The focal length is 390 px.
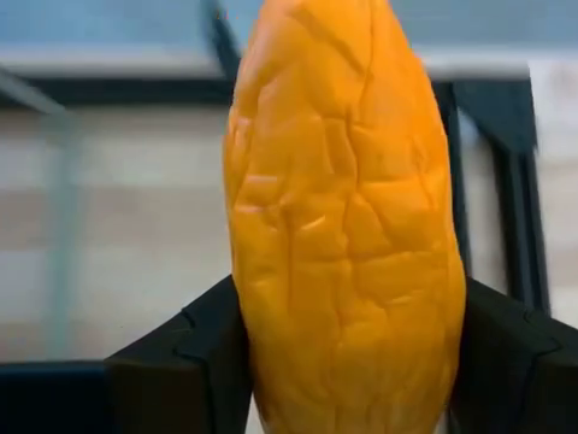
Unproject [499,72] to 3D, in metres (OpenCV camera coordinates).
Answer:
(0.149, -0.102, 0.267)

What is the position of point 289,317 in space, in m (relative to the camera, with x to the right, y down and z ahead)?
(0.000, 0.018, 0.072)

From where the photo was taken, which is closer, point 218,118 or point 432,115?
point 432,115

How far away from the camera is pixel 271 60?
7.1 centimetres

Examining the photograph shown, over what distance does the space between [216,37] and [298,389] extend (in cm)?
25.4

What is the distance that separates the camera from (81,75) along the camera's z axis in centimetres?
26.5

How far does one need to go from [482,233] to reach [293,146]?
0.804 feet

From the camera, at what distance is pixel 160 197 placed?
26.7cm

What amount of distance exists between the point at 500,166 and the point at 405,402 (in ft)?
0.81

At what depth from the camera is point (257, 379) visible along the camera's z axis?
8.1 centimetres

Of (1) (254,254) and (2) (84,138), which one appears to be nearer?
(1) (254,254)

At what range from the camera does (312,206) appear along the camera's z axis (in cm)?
7.0

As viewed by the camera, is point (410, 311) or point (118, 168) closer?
point (410, 311)

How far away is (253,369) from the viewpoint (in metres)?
0.08

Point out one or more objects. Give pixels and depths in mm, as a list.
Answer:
- orange oval fruit [344,206]: 69 mm

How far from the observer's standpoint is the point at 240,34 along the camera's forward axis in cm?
26.8

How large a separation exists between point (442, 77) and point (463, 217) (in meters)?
0.10

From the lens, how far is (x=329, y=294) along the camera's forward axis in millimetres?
70
